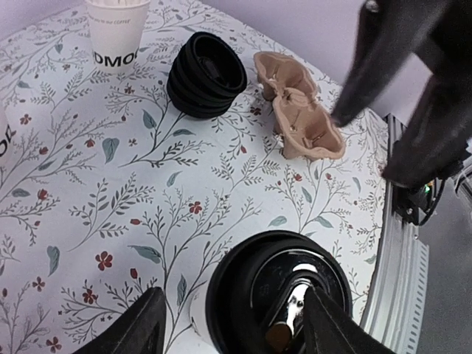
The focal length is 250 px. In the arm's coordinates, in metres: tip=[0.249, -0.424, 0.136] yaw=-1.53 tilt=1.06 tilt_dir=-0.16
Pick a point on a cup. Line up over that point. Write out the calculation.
Cup: pixel (116, 26)
Spot straight below the gripper: (184, 308)
Gap right in the image: about -0.132 m
Gap up in the image: about 0.267 m
Image right, in the arm's axes = (cos(yaw), sin(yaw)) = (cos(-1.53), sin(-1.53)) = (0.041, -0.999)
Image up, in the arm's axes = (-sin(yaw), cos(yaw)) = (0.999, 0.041)
Move = gap right * image right + gap up * image up = -0.132 * (0.041, -0.999) + 0.267 * (0.999, 0.041) = (0.261, 0.143) m
New position = tip + move = (0.249, -0.424) + (0.261, 0.143) = (0.510, -0.281) m
Distance to move = sqrt(0.261^2 + 0.143^2) = 0.298 m
Lined up already (within 0.02 m)? 0.298 >= 0.02, so no
